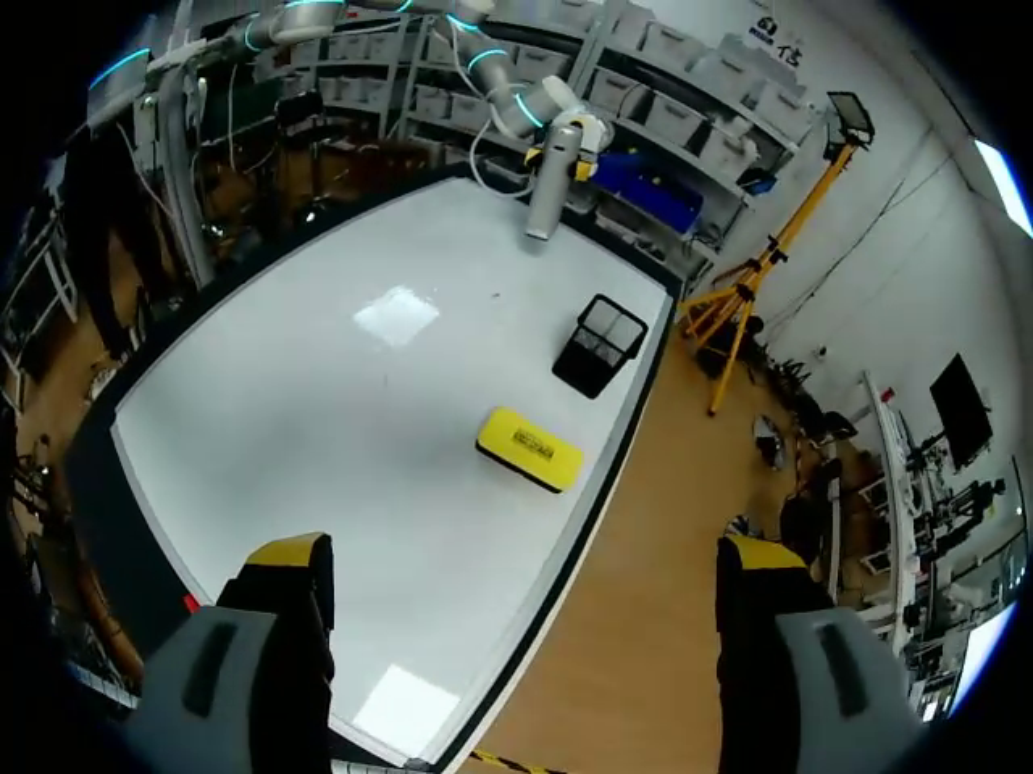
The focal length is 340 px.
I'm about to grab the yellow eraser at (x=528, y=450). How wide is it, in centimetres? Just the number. 5.2
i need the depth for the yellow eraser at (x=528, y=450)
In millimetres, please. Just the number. 351
